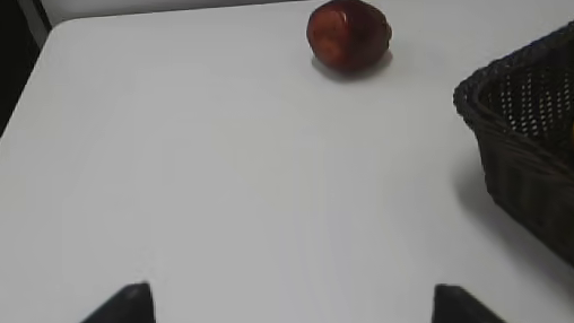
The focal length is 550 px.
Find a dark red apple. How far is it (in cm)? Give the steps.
Pixel: (347, 33)
Edge pixels: (313, 53), (385, 17)
Apparent size = √((385 − 313)² + (53 − 17)²) = 80 px
True size ≈ 7.9 cm
Distance = focal length × true size ÷ apparent size = 550 × 7.9 ÷ 80 = 54.3 cm
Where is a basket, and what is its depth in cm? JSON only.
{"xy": [533, 164], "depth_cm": 35.7}
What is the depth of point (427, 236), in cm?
43.0
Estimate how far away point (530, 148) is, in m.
0.365
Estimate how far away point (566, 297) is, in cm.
38.3
